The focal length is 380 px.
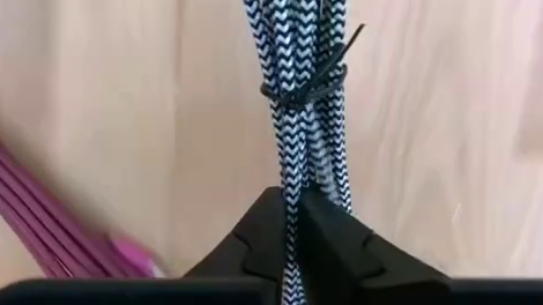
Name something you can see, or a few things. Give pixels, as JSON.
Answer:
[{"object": "braided black-and-white cable", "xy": [303, 76]}]

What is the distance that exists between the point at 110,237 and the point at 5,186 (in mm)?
44

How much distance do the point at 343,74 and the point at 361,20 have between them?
67mm

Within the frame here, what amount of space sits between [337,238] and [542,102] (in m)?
0.14

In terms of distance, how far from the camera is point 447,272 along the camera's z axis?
0.17 metres

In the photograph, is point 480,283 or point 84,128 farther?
point 84,128

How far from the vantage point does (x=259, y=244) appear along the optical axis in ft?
0.23

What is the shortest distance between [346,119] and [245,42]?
0.169 feet

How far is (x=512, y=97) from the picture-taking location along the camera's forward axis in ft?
0.52

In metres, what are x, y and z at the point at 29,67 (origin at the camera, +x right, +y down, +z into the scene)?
(-0.096, -0.033, 0.139)

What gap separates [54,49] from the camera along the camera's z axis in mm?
139

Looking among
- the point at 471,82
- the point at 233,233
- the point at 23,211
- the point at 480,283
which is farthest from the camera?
the point at 471,82

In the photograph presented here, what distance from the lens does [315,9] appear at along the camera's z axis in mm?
85

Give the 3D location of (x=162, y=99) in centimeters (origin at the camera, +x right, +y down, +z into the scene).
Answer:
(-4.4, -2.1, 14.6)

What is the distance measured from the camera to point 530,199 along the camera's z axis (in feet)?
0.55

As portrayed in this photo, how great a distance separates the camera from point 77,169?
0.15 m

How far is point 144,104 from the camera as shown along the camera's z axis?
146mm

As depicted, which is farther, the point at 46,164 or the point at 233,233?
the point at 46,164
